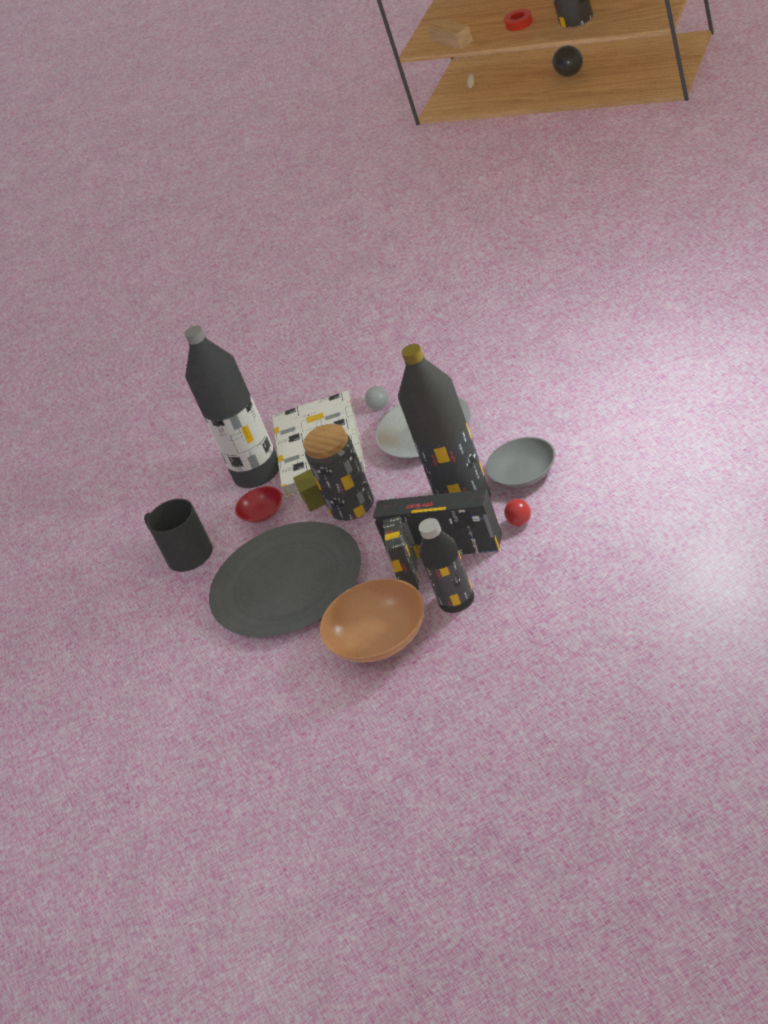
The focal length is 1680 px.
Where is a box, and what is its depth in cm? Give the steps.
Position in the image: (400, 551)
Endpoints: (387, 519), (413, 585)
Apparent size = sqrt((413 - 387)^2 + (585 - 519)^2) = 71 px
Actual size: about 10.9 cm
Depth = focal length * actual size / apparent size = 1680 * 10.9 / 71 = 257.9 cm
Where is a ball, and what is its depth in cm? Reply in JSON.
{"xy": [376, 398], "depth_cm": 293.9}
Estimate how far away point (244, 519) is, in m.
2.813
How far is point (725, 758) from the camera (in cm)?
218.7
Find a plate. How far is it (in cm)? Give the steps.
Position in the image: (284, 578)
Endpoints: (211, 610), (358, 547)
Apparent size = sqrt((358 - 211)^2 + (610 - 547)^2) = 160 px
Actual size: about 25.5 cm
Depth = focal length * actual size / apparent size = 1680 * 25.5 / 160 = 267.8 cm
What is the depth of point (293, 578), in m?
2.696
